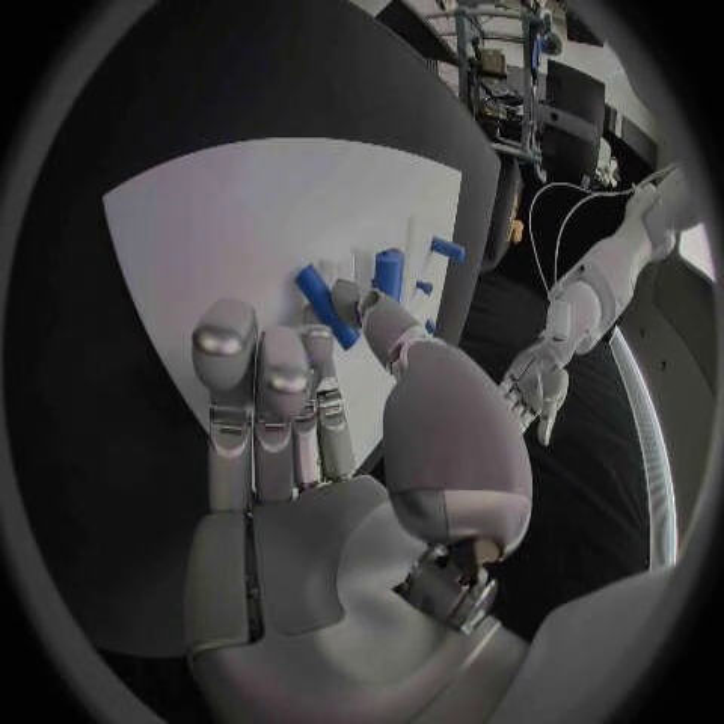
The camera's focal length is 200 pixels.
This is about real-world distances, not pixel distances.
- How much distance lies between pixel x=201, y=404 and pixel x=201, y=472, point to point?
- 5.7 cm
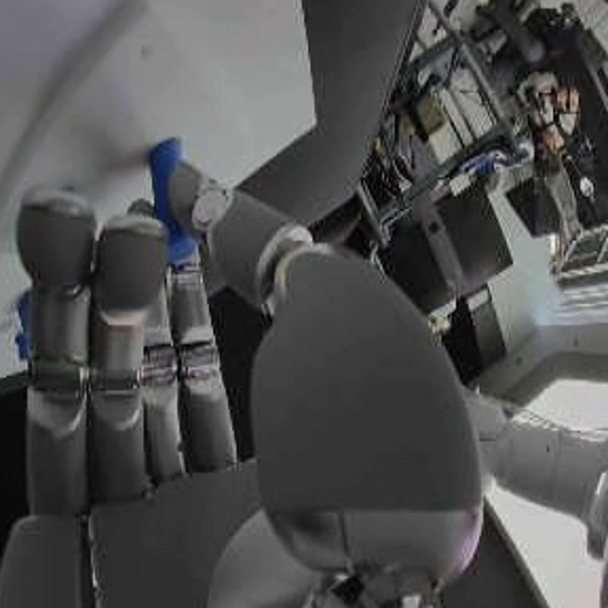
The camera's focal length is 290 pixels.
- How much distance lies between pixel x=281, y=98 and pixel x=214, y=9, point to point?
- 7.6 cm
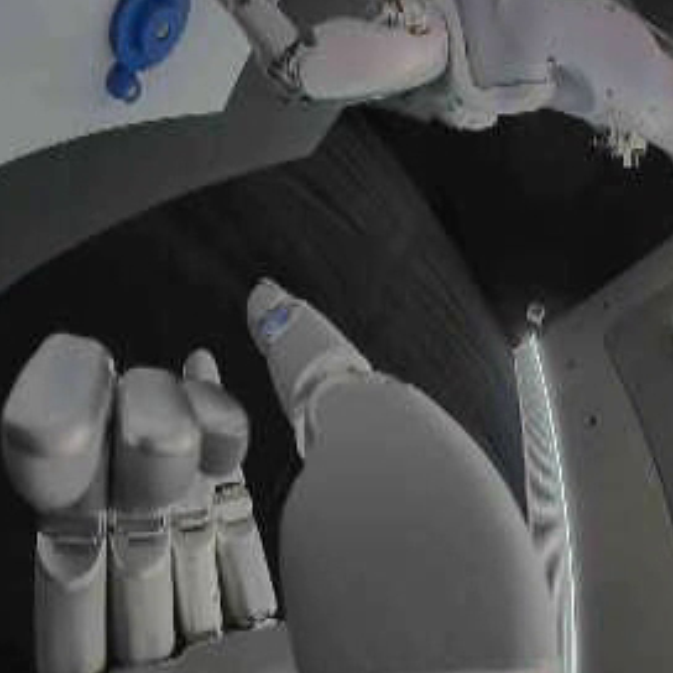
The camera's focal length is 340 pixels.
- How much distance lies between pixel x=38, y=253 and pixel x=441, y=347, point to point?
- 161.5 cm
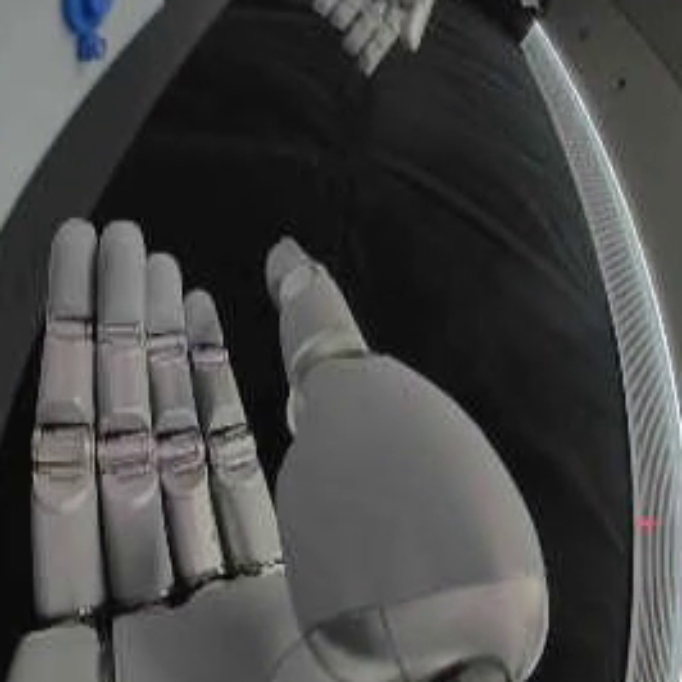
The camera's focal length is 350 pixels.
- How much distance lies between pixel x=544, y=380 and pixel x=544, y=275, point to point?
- 35.4 cm
